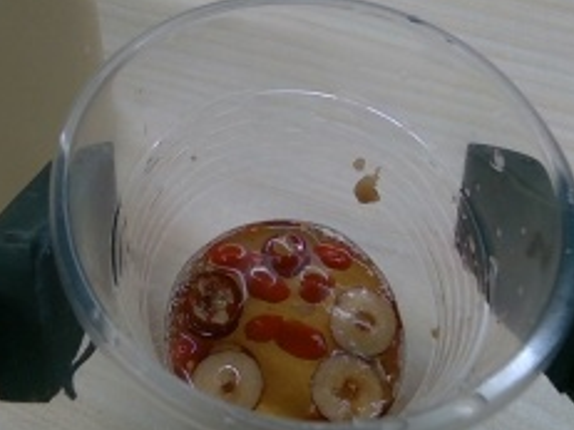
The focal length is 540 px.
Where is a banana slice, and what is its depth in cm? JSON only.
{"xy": [227, 374], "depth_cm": 8.9}
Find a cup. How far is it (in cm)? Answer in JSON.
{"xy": [413, 170], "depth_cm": 12.1}
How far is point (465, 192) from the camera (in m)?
0.102
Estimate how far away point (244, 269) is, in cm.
10.2
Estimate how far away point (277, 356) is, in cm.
9.1
